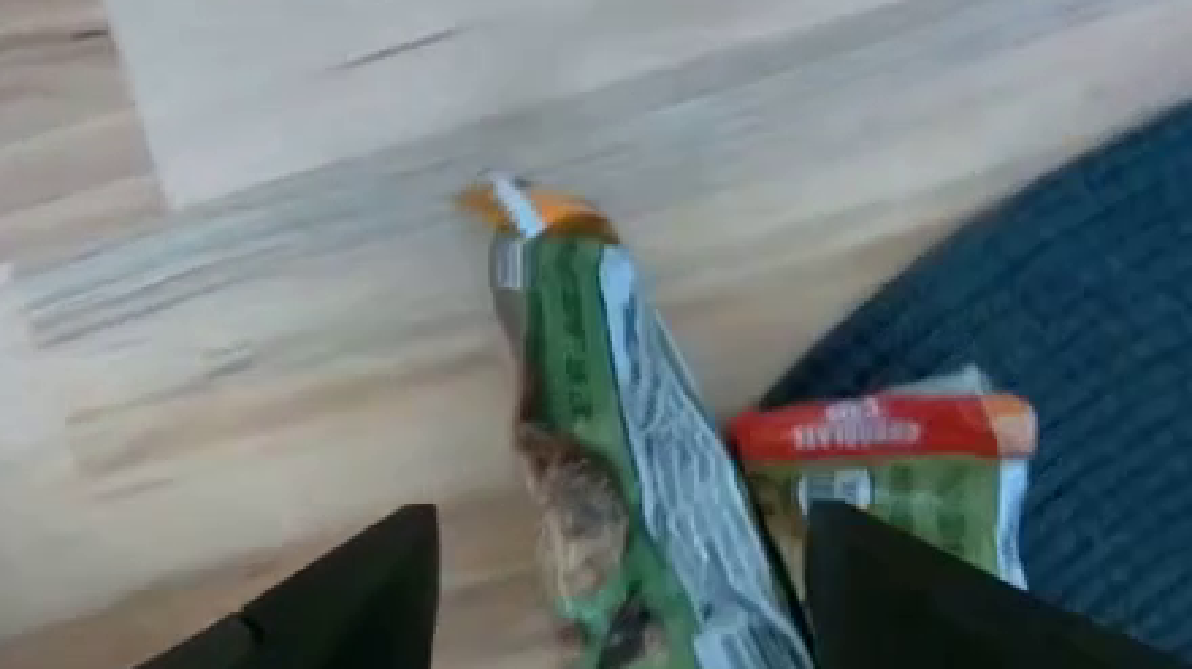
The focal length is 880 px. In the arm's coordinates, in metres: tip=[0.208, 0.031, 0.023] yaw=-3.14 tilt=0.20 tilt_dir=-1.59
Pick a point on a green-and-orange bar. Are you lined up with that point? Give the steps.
Green-and-orange bar: at (629, 526)
Spot straight below the gripper: (619, 509)
Gap right in the picture ≈ 0.001 m
Gap up in the picture ≈ -0.003 m
Picture right, in the arm's axes = (cos(yaw), sin(yaw)) = (cos(-3.14), sin(-3.14)) = (-1.000, -0.002)
Picture up, in the arm's axes = (-sin(yaw), cos(yaw)) = (0.002, -1.000)
Move = gap right × picture right + gap up × picture up = 0.001 × (-1.000, -0.002) + (-0.003) × (0.002, -1.000) = (-0.001, 0.003) m
New position = tip + move = (0.208, 0.031) + (-0.001, 0.003) = (0.207, 0.034) m
Distance to move = √((-0.001)² + 0.003²) = 0.003 m
Lined up (within 0.02 m)? 0.003 < 0.02, so yes
